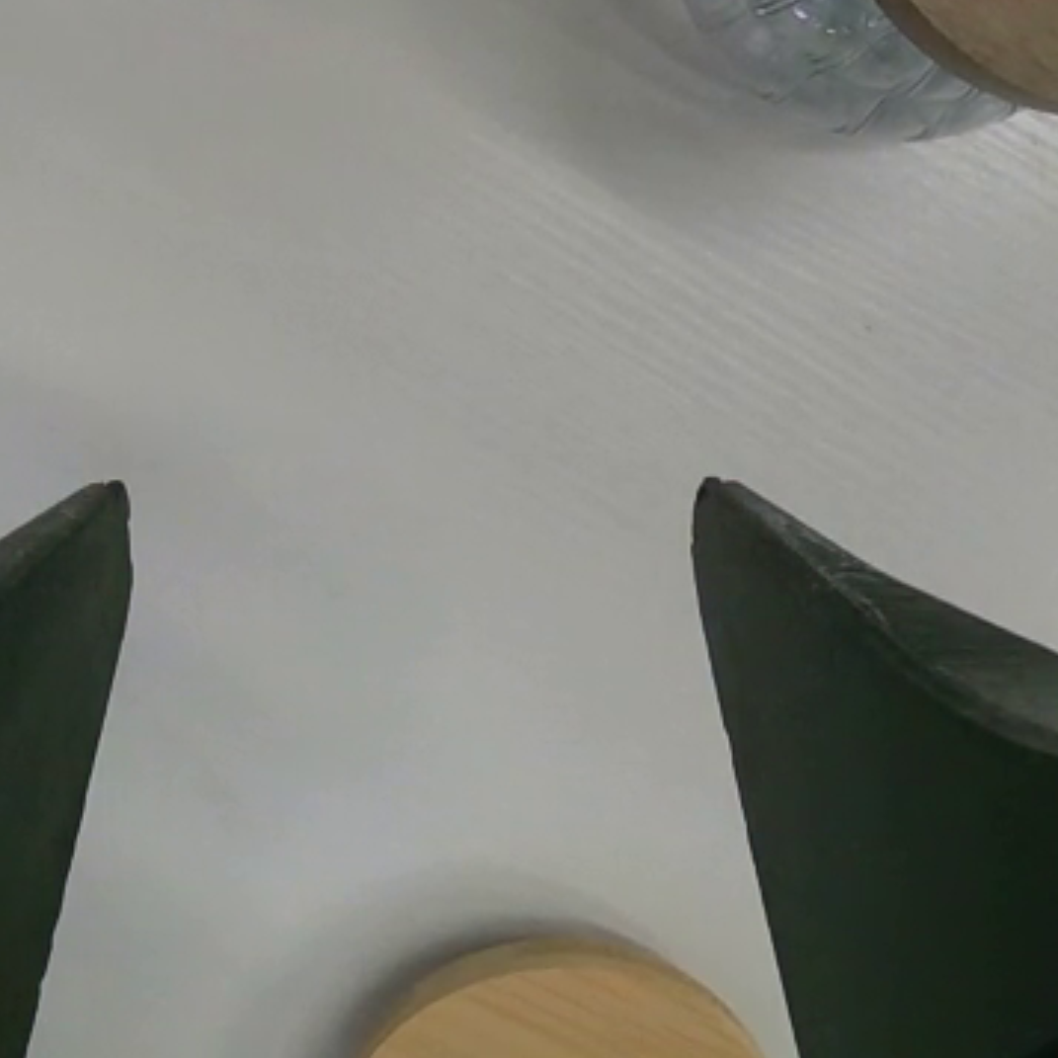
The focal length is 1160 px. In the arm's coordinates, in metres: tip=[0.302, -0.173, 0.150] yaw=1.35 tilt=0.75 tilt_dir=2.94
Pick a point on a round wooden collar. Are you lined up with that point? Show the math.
Round wooden collar: pixel (529, 1003)
Where the gripper would land if lowered straight down: (429, 364)
Offset right in the image ≈ 0.025 m
Offset up in the image ≈ -0.160 m
Image right, in the arm's axes = (cos(yaw), sin(yaw)) = (cos(1.35), sin(1.35)) = (0.219, 0.976)
Image up, in the arm's axes = (-sin(yaw), cos(yaw)) = (-0.976, 0.219)
Move = offset right * image right + offset up * image up = 0.025 * (0.219, 0.976) + (-0.160) * (-0.976, 0.219) = (0.162, -0.011) m
Goal = tip + move = (0.302, -0.173) + (0.162, -0.011) = (0.464, -0.184) m
Length of the move = sqrt(0.162^2 + (-0.011)^2) = 0.162 m
Lined up (within 0.02 m)? 0.162 >= 0.02, so no
